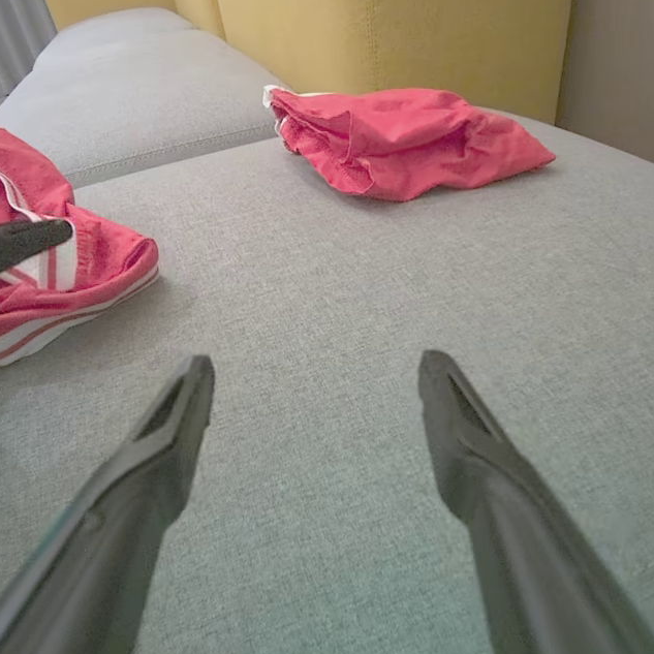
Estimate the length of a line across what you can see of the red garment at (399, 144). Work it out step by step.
Real span ≈ 18.2 cm
Edges: (286, 143), (544, 146)
Span in pixels = √((544 - 286)² + (146 - 143)²) = 258 px
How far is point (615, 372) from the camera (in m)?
0.217
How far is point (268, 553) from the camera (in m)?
0.175
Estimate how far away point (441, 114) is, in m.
0.335
